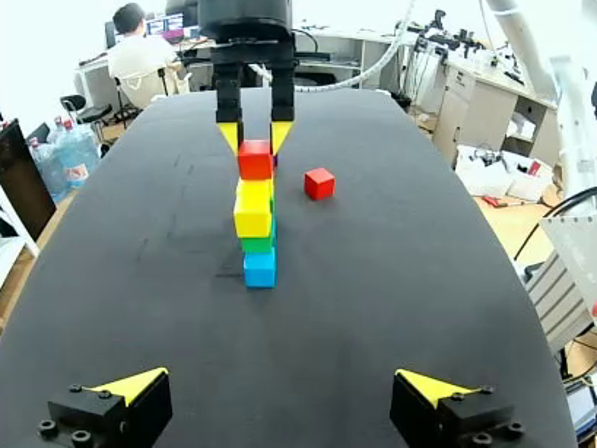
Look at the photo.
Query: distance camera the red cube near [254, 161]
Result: about 29.3 centimetres
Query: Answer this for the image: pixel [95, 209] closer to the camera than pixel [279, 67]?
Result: no
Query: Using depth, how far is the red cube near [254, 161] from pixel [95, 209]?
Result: about 30.6 centimetres
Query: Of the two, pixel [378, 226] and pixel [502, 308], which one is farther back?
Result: pixel [378, 226]
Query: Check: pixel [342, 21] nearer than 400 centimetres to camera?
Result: yes
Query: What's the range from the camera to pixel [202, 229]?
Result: about 38.4 centimetres
